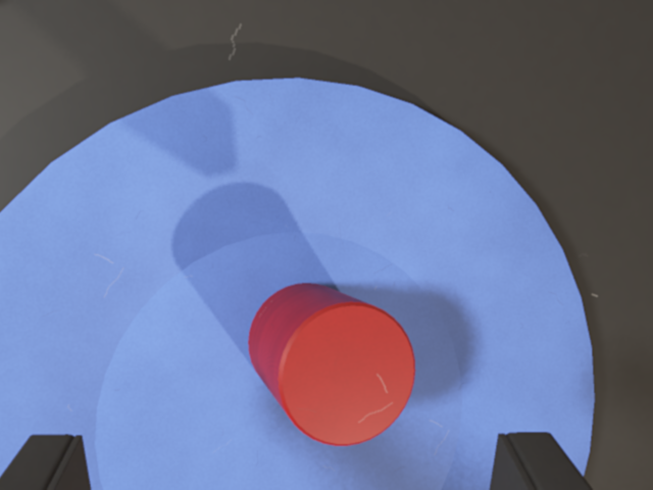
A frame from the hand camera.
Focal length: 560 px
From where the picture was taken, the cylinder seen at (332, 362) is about 154 mm away.
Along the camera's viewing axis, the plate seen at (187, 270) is 184 mm out.
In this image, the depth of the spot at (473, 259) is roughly 211 mm.
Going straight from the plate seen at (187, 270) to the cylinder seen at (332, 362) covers 61 mm.
